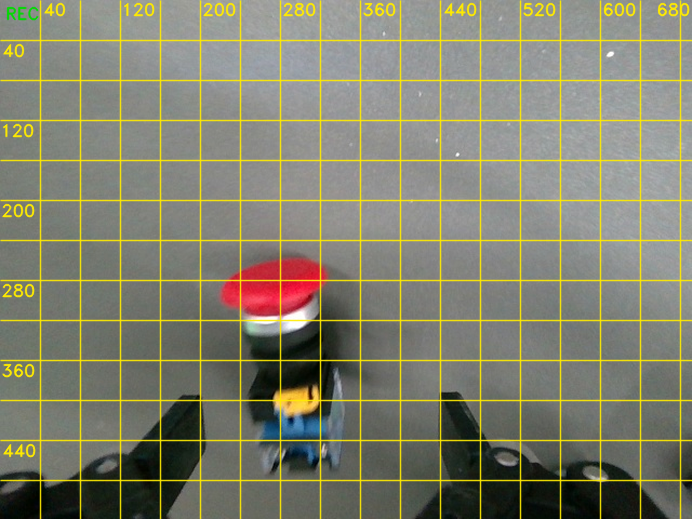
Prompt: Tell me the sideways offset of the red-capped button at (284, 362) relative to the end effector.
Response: Left: 13 mm

